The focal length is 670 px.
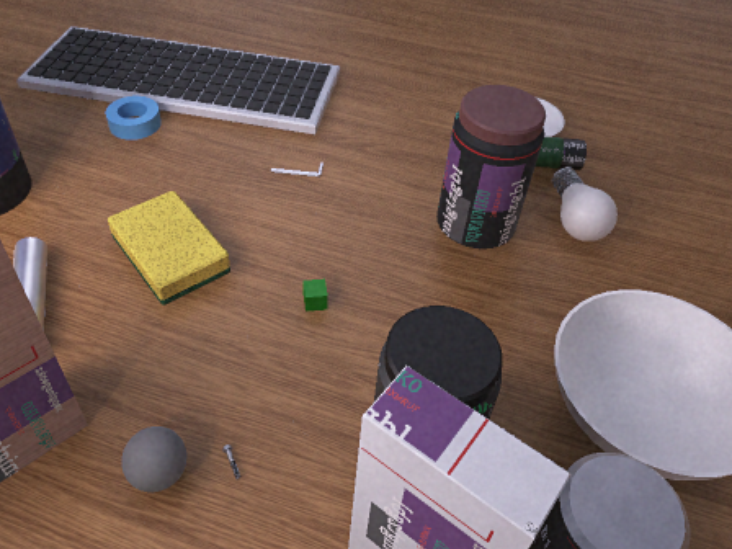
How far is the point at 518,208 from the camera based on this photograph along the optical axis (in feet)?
2.015

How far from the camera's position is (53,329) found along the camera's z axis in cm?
55.5

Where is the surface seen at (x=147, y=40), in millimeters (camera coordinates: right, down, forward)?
(-276, -296, 832)

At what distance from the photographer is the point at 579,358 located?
54.4cm

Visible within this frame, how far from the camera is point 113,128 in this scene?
0.719 metres

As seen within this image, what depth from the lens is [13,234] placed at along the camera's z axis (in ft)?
2.041

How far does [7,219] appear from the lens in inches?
24.96

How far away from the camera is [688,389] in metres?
0.542

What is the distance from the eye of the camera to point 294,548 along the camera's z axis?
453 mm

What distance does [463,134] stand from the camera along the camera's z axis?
22.21 inches

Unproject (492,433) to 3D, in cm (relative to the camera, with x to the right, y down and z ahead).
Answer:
(5.7, 7.1, 30.7)

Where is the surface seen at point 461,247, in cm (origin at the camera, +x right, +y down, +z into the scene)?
(9.1, -2.6, 64.5)
